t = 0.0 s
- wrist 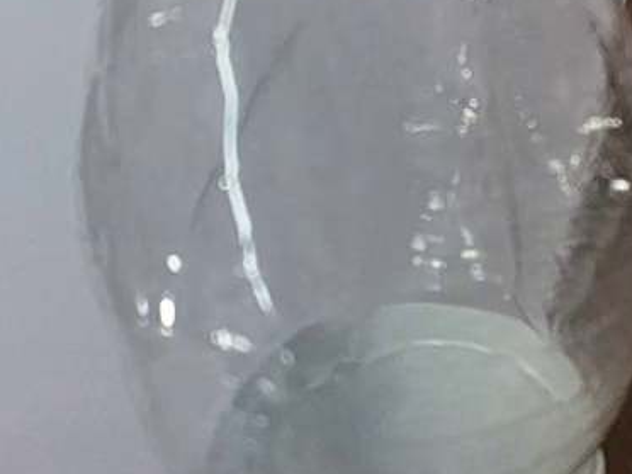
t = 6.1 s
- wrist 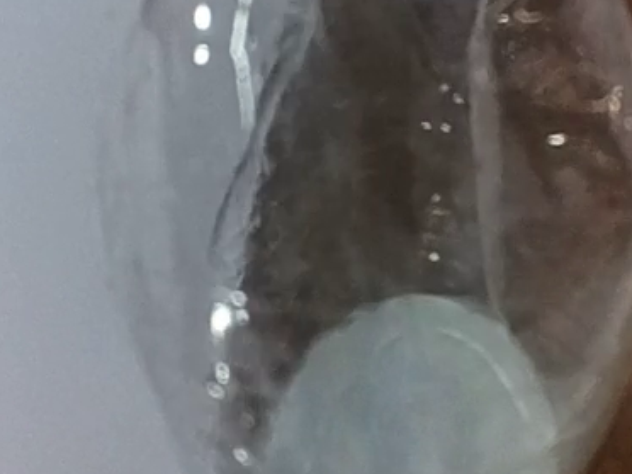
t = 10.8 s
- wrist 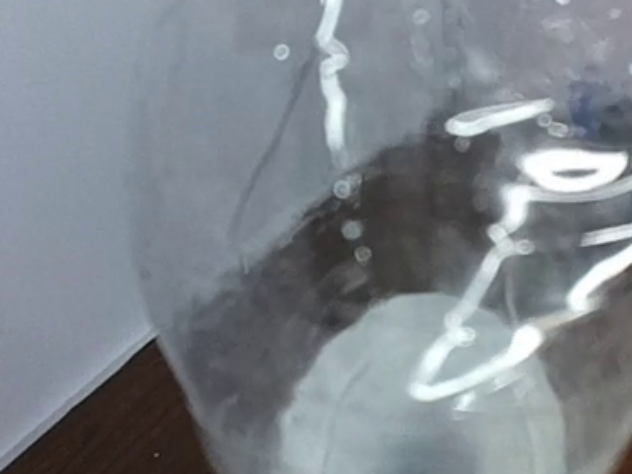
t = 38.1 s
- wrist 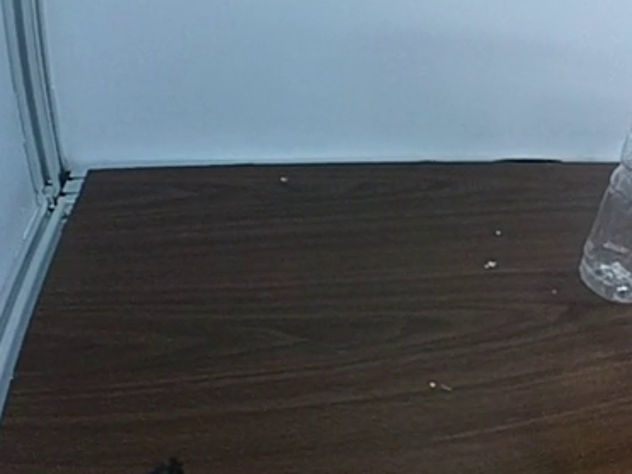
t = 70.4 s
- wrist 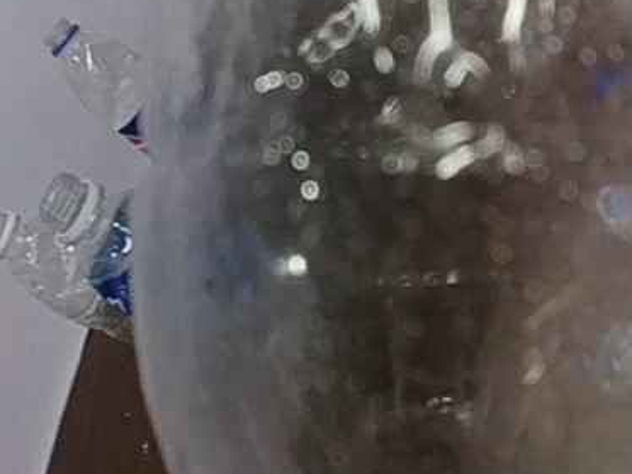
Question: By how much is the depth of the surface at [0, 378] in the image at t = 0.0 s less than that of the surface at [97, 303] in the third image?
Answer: 0.086 metres

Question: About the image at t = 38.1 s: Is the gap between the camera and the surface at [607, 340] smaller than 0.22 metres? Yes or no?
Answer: No

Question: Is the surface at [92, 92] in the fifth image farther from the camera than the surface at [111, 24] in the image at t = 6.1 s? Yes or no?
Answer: No

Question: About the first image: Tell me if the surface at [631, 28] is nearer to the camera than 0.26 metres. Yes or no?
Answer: No

